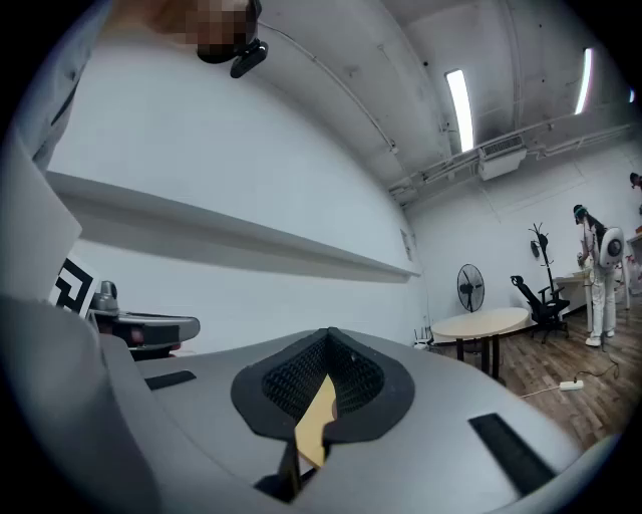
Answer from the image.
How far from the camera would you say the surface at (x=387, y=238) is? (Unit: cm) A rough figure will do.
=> around 169 centimeters
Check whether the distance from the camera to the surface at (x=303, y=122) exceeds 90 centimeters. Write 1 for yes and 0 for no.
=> 1
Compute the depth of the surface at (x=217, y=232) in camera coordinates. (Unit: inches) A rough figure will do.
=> around 22 inches
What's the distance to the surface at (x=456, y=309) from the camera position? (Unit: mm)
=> around 2102 millimeters
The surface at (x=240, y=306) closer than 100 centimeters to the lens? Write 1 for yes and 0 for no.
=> 1
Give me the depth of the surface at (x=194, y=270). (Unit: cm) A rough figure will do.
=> around 46 centimeters
